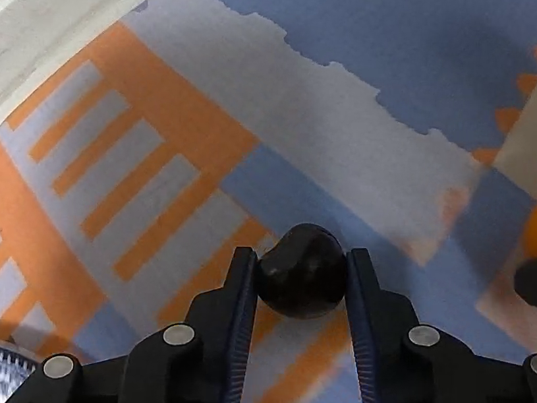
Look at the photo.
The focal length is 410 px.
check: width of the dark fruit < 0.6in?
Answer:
No
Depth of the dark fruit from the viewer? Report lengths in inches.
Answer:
4.2in
